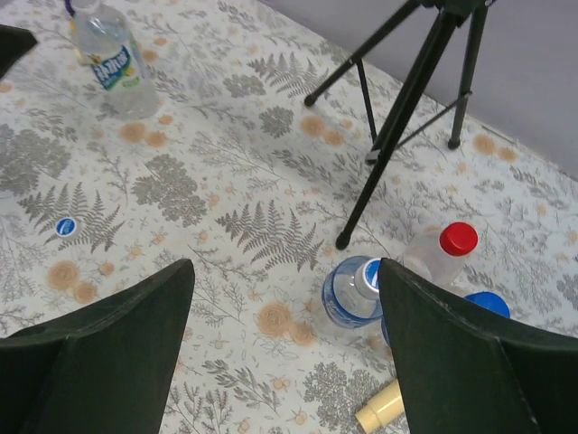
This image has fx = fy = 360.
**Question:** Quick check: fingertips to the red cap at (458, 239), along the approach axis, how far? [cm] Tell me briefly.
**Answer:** About 12.2 centimeters, forward only.

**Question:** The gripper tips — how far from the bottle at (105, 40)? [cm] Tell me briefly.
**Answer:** The gap is 44.1 centimeters.

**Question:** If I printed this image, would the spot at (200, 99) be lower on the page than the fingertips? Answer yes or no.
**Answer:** No.

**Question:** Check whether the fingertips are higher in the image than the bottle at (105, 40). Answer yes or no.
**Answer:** No.

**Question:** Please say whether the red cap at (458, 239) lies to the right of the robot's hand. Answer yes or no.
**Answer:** yes

